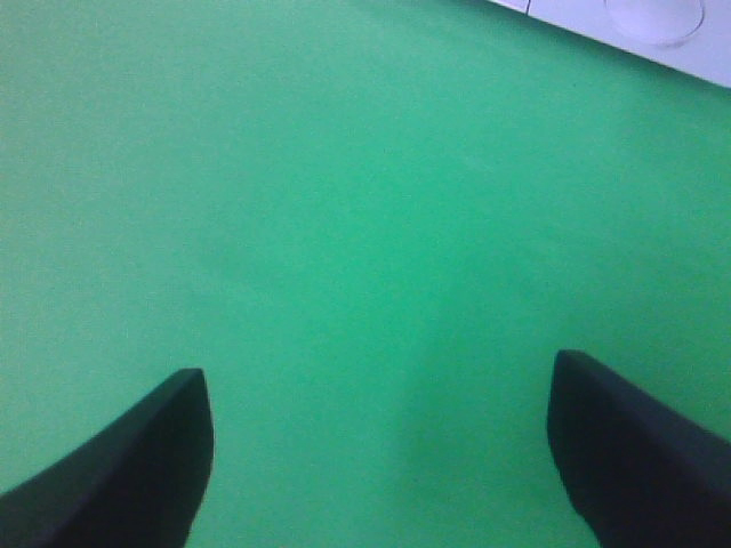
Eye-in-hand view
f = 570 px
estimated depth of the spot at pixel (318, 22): 11.4 inches
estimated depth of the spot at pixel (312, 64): 11.2 inches
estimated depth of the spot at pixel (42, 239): 11.1 inches
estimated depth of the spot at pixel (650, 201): 10.1 inches
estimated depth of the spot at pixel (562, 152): 10.4 inches
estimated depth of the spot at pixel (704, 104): 10.3 inches
